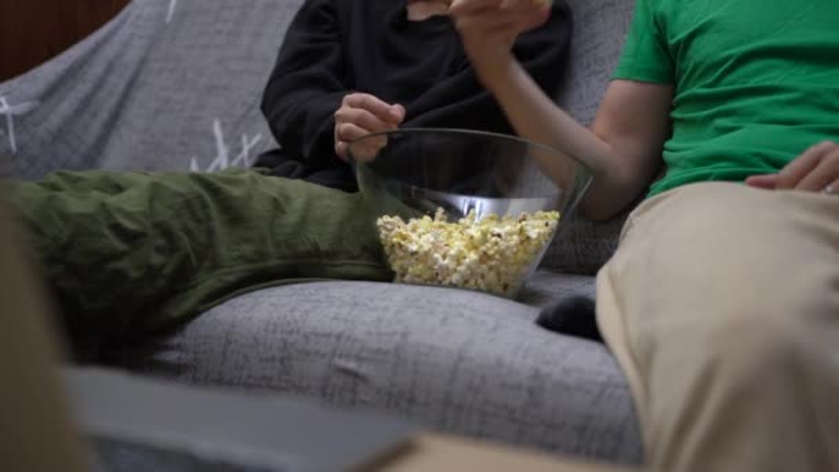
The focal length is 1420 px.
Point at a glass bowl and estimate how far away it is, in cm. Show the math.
Position in the image: (465, 203)
Edges: (360, 189), (567, 217)
Size in the image = √((567 − 360)² + (217 − 189)²) = 209 px
True size ≈ 24.0 cm
Distance from the camera = focal length × true size ÷ size in the image = 1420 × 24.0 ÷ 209 = 163.1 cm
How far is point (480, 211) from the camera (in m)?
1.629
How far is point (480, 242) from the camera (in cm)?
155.8
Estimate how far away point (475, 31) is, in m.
1.576
